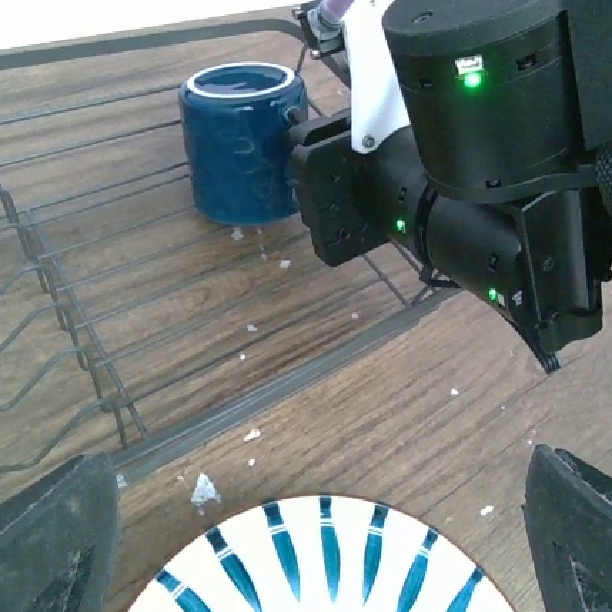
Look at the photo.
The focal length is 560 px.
> With x growing to the right, is centre_x minus the rack at (57,311)'s x less than zero?
No.
> Is the strip of image to the left of the rack at (57,311) narrower than the strip to its right?
Yes.
> Seen from the camera, to align the gripper with the mug, should I move the gripper right or left?
Left.
> Would the mug survive a crop that discards everything to the left of the gripper?
No.
